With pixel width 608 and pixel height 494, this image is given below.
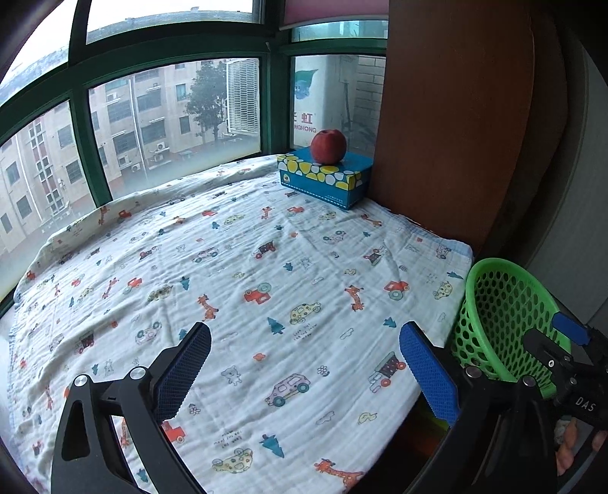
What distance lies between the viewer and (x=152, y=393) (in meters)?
0.056

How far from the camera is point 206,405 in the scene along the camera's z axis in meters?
0.216

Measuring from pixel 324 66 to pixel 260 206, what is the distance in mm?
732

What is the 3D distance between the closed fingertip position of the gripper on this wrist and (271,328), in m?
0.187

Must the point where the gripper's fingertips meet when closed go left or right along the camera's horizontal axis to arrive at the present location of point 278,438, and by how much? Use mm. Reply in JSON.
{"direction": "left", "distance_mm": 26}

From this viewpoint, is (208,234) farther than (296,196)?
No

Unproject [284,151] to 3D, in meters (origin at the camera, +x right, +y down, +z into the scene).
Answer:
(-0.075, -0.415, 0.842)

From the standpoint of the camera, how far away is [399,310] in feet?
1.032

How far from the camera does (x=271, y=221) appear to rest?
492mm

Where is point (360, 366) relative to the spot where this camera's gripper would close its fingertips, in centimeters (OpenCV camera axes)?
(6.9, 9.5, 12.5)

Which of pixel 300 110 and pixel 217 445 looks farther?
pixel 300 110

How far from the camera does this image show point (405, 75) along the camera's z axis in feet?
1.053

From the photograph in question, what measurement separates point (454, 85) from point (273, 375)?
549mm

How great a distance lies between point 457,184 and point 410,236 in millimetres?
150

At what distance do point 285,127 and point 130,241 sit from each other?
658 mm

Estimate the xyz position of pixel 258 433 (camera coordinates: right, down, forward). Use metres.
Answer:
(-0.048, 0.186, 0.195)

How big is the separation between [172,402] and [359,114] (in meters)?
1.279

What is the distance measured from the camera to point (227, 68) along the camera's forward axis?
533mm

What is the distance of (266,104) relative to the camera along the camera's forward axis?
69.3 cm

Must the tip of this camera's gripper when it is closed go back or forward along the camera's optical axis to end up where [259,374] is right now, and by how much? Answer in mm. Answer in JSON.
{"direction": "forward", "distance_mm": 122}

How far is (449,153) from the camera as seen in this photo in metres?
0.354

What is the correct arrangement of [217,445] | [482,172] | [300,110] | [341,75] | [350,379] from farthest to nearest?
1. [300,110]
2. [341,75]
3. [482,172]
4. [350,379]
5. [217,445]

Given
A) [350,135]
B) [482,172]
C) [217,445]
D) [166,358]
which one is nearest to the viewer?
[166,358]

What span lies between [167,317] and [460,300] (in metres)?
0.462

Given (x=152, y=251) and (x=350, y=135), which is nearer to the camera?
(x=152, y=251)

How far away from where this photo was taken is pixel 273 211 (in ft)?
1.710

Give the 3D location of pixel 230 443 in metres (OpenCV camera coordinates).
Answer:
(-0.078, 0.198, 0.183)
